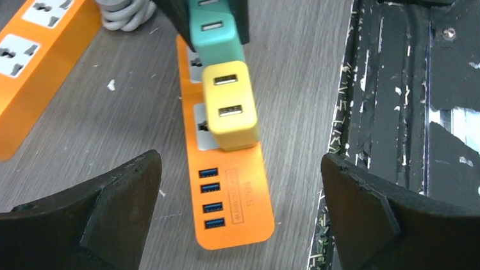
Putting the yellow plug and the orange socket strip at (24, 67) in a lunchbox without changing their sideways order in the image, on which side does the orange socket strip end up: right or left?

left

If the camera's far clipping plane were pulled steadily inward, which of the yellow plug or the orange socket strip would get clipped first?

the orange socket strip

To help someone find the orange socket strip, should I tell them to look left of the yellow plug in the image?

yes

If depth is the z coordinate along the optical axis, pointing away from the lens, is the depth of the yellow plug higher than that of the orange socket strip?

no

